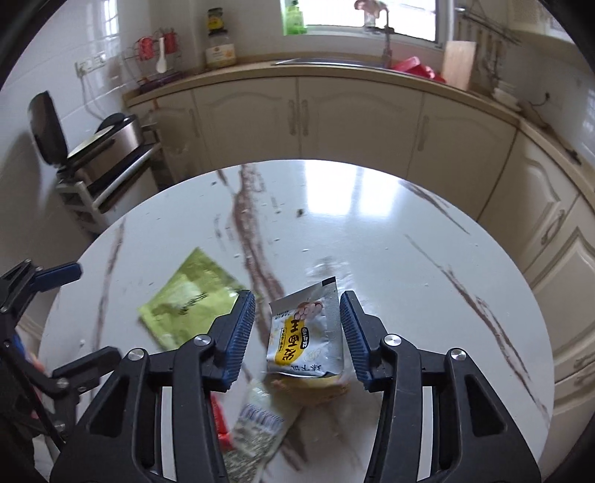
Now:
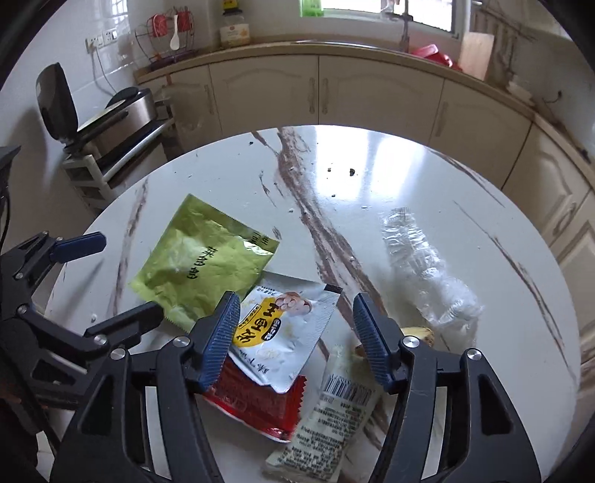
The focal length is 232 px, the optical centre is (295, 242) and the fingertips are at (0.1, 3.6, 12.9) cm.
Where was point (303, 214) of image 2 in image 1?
[246, 259]
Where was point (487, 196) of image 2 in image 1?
[449, 223]
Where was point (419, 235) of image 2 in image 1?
[349, 279]
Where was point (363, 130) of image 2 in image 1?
[322, 164]
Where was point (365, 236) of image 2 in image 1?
[300, 280]
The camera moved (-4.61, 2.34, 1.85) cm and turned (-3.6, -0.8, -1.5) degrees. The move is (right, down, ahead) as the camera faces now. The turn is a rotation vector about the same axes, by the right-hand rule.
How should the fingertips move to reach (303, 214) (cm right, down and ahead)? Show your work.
Same point in image 1: (246, 259)
Lens distortion: small
Corrected for the turn = (246, 259) rotated by (3.6, 0.8, 1.5) degrees = (249, 243)
Shift in x = 249 - 303 = -54 px
Pixels from centre = 249 - 295 = -46 px
Depth = (focal length * move right - pixels from centre * move ahead) / shift = (232 * (-4.61) - (-46) * 1.85) / (-54) = (-1069.52 - (-85.1)) / (-54) = -984.42 / (-54) = 18.2 cm
Right of the camera = (x - centre x) * depth / focal length = (303 - 295) * 18.2 / 232 = 0.6 cm
Down from the camera = (y - centre y) * depth / focal length = (214 - 242) * 18.2 / 232 = -2.2 cm
Offset = (right, down, depth) - fingertips = (0.6, -2.2, 18.2) - (0.1, 3.6, 12.9) = (0.5, -5.8, 5.3) cm
If I closed now, would that point be between the fingertips? no
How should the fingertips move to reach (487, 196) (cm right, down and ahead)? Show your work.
Same point in image 1: (449, 223)
Lens distortion: too large to triangulate
Estimated depth ~ 19.2 cm
Right of the camera ~ 21.9 cm
Down from the camera ~ -5.2 cm
Offset = (right, down, depth) - fingertips = (21.9, -5.2, 19.2) - (0.1, 3.6, 12.9) = (21.8, -8.8, 6.3) cm
If I closed now, would that point be between the fingertips? no
